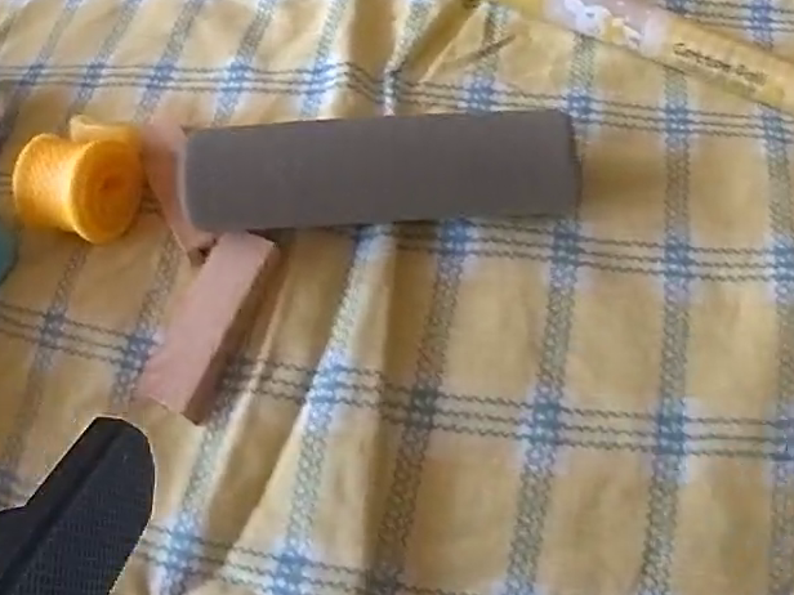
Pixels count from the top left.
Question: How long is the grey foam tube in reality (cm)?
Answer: 9.8 cm

